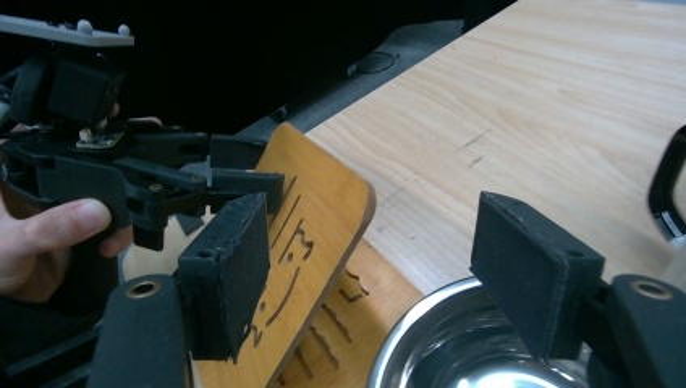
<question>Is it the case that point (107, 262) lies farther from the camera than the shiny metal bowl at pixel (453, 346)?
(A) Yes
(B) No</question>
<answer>A</answer>
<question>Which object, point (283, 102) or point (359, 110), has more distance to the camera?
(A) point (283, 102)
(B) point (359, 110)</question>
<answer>A</answer>
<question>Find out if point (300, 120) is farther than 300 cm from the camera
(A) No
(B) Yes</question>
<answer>A</answer>
